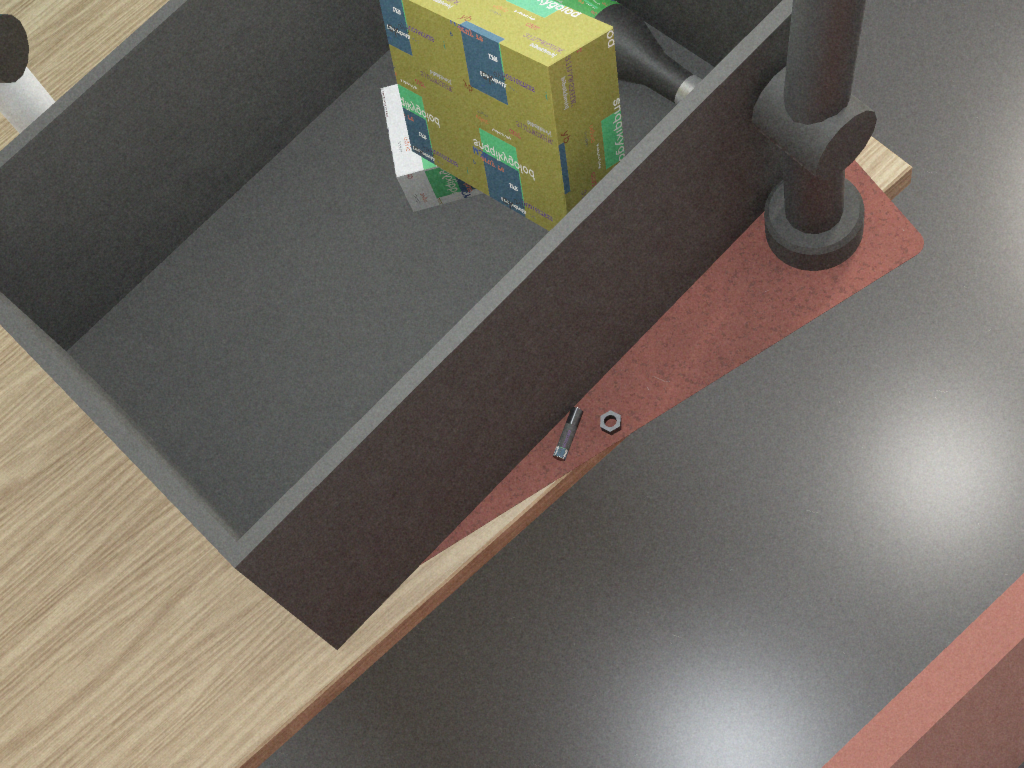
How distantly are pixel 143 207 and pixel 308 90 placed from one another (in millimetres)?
187

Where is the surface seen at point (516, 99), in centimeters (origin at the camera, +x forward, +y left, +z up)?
(102.6, -0.3, 20.5)

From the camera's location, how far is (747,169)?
3.680ft

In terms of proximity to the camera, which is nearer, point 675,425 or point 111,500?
point 111,500

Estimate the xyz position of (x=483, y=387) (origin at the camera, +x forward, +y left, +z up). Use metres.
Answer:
(1.019, 0.020, -0.002)

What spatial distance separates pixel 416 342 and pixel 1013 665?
62.3 cm

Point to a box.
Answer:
[509,97]

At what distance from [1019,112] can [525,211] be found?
1.394 meters

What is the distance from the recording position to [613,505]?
82.15 inches

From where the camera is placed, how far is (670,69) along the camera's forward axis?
1219 mm

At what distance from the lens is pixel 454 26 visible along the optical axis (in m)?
1.037

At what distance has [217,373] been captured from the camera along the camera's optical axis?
48.62 inches

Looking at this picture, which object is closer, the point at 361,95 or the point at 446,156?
the point at 446,156

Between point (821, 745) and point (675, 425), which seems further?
point (675, 425)

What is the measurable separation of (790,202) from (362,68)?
44.4 centimetres

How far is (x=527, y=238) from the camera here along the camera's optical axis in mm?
1231

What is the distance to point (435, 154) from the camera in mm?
1167

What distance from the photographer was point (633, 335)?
1.159 m
